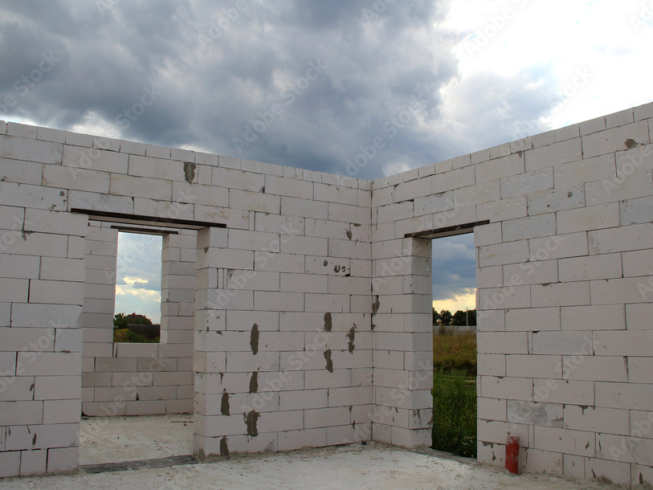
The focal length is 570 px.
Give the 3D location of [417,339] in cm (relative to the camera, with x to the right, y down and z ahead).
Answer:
(116, 120, 727)

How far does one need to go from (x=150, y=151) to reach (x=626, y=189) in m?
5.02

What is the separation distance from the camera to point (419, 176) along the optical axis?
744 cm

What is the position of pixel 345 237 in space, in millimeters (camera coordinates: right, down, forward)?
(264, -104, 7821)

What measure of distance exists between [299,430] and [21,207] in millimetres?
4048

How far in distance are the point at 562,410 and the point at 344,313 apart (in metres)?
2.99

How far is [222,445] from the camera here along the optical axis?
650 centimetres

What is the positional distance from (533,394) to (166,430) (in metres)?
5.34

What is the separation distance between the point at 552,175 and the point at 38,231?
5345mm

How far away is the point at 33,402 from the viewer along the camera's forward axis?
5.63 metres

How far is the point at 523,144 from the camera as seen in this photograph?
20.7ft

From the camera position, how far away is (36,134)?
19.5 ft

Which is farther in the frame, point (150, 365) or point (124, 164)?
point (150, 365)

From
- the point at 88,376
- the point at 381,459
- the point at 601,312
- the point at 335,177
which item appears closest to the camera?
the point at 601,312

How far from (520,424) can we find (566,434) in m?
0.54

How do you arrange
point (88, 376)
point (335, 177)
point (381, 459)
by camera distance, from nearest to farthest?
point (381, 459), point (335, 177), point (88, 376)

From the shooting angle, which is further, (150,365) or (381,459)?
(150,365)

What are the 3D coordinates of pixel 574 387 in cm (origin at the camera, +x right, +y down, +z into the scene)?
(242, 139, 557)

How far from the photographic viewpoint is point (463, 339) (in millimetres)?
19441

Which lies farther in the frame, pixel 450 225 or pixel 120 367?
pixel 120 367

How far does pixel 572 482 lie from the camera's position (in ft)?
17.8

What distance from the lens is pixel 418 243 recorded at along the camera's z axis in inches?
296

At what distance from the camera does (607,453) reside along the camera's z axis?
524 centimetres
